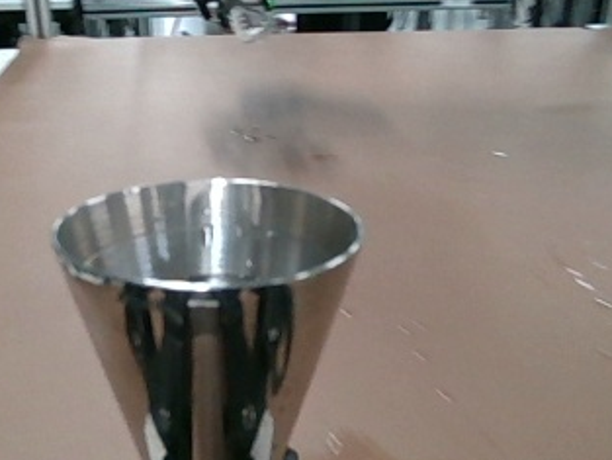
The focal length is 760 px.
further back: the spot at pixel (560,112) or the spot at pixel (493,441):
The spot at pixel (560,112)
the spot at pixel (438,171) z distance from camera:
85 cm
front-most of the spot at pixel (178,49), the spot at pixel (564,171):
The spot at pixel (564,171)
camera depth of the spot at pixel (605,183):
82 cm
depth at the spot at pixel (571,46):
143 cm
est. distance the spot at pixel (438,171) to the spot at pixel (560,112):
30 cm
